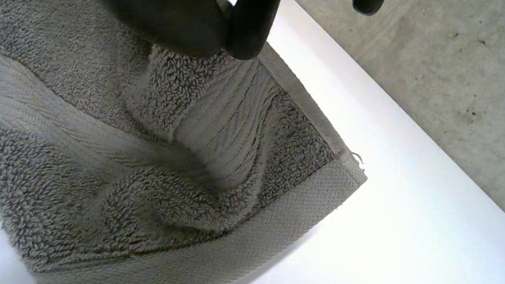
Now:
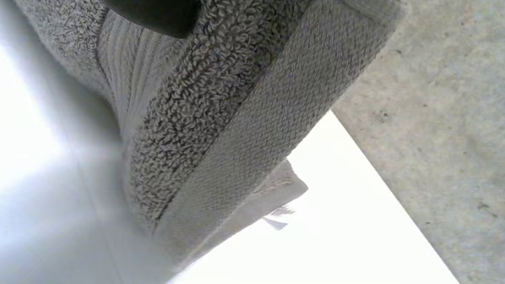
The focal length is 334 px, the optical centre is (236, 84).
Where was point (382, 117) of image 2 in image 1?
[469, 116]
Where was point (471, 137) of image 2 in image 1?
out of view
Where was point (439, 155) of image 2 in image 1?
out of view
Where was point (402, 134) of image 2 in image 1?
[498, 134]
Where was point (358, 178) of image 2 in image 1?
[454, 189]
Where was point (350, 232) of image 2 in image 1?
[466, 256]
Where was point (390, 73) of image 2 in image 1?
[474, 66]
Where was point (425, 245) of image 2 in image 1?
out of view
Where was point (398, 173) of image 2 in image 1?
[498, 179]
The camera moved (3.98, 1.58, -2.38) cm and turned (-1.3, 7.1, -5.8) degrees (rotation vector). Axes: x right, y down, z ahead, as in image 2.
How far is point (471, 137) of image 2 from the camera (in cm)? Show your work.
Same point in image 1: out of view, so can't triangulate
Depth ~ 54.1 cm
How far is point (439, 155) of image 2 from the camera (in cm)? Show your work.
Same point in image 1: out of view, so can't triangulate
Depth ~ 56.6 cm
